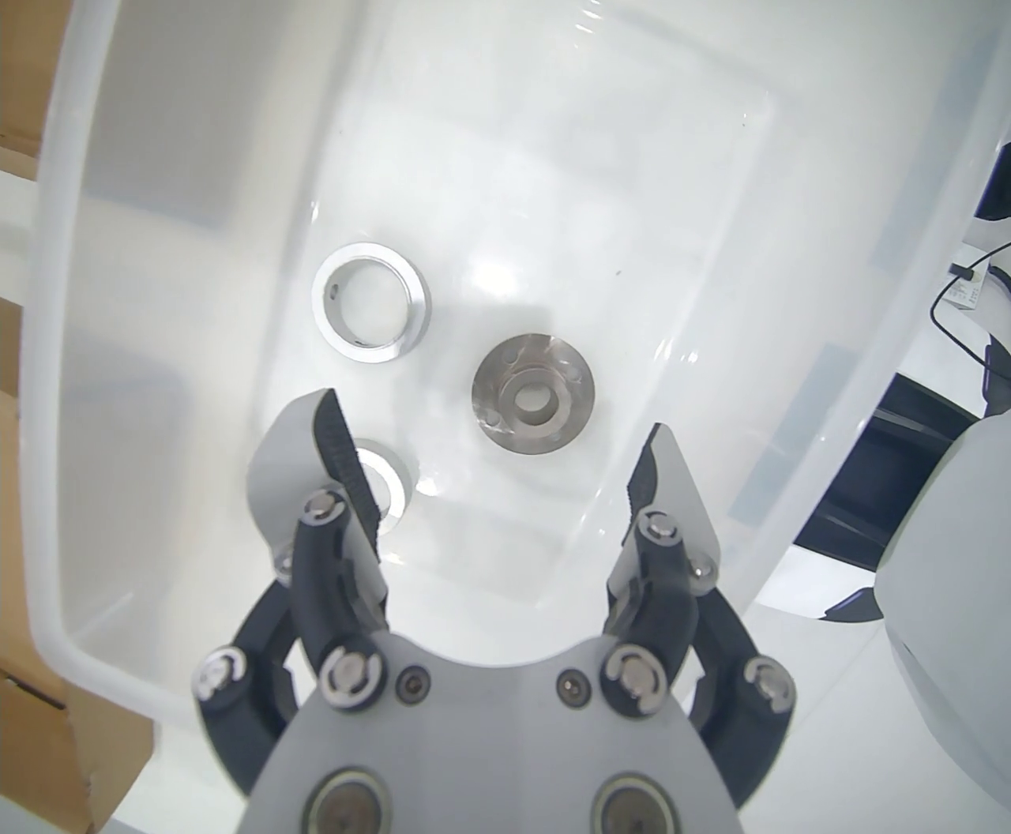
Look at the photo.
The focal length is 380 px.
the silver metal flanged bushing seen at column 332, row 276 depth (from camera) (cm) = 16.3
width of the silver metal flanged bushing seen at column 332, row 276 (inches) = 2.1
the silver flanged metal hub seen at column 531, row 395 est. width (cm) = 5.5
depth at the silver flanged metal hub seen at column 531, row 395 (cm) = 16.4
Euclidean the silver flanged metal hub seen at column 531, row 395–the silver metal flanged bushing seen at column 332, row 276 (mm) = 102
